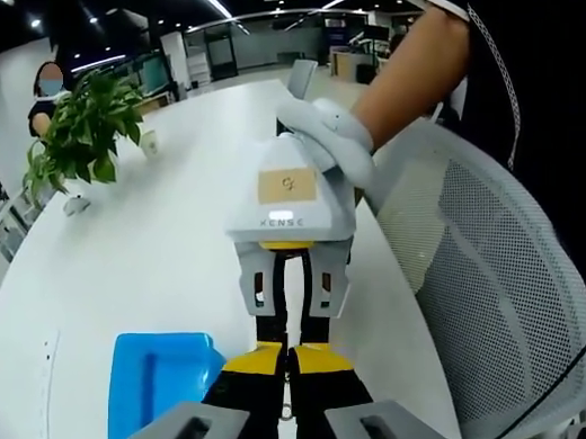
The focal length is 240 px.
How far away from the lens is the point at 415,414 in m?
0.150

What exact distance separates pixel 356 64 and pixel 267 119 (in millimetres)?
4747

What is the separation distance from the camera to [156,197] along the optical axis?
47.0cm

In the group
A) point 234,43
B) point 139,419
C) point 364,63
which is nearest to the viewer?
point 139,419

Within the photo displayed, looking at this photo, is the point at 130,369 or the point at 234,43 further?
the point at 234,43

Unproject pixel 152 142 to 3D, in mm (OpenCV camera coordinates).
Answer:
(-429, -249, 618)

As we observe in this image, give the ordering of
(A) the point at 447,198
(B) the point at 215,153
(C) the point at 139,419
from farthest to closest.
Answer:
1. (B) the point at 215,153
2. (A) the point at 447,198
3. (C) the point at 139,419

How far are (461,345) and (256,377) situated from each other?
292 millimetres

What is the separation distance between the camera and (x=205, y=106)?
3.559 feet

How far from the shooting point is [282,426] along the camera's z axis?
0.161 m

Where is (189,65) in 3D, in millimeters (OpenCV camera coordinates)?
(-2716, -4253, 5034)

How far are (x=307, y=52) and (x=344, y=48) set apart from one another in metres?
1.385

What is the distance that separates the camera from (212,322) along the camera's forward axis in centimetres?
25.2

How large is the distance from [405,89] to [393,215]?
0.239 meters

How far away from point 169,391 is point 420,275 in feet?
1.319

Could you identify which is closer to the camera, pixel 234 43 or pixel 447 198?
pixel 447 198

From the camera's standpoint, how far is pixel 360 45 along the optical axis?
13.221 feet

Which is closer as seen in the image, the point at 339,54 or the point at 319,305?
the point at 319,305

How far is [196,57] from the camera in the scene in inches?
193.83

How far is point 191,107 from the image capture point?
3.745ft

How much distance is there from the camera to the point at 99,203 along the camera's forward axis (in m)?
0.508

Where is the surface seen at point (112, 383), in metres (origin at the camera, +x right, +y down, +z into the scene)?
(-0.183, 0.161, 0.143)

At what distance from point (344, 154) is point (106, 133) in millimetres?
574
